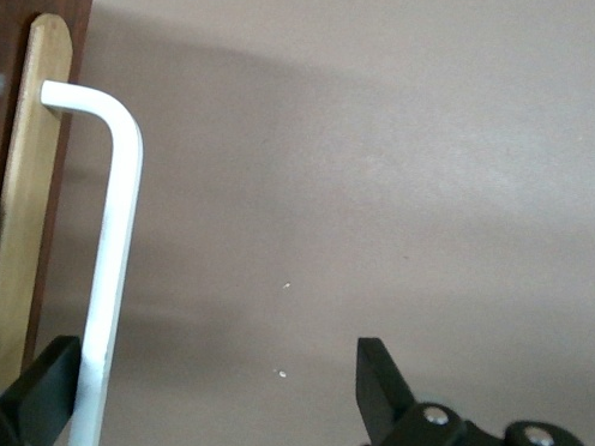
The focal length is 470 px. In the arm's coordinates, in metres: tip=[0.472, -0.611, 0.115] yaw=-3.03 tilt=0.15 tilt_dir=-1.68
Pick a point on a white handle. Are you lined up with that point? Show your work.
White handle: at (108, 253)
Spot straight below the gripper: (227, 297)
Offset right in the image ~ -0.031 m
Offset up in the image ~ 0.042 m
Image right, in the arm's axes = (cos(yaw), sin(yaw)) = (cos(-3.03), sin(-3.03)) = (-0.994, -0.111)
Image up, in the arm's axes = (-sin(yaw), cos(yaw)) = (0.111, -0.994)
Move = offset right * image right + offset up * image up = -0.031 * (-0.994, -0.111) + 0.042 * (0.111, -0.994) = (0.035, -0.038) m
Goal = tip + move = (0.472, -0.611) + (0.035, -0.038) = (0.507, -0.649) m
Distance to move = sqrt(0.035**2 + (-0.038)**2) = 0.052 m
Lined up (within 0.02 m)? 0.052 >= 0.02, so no
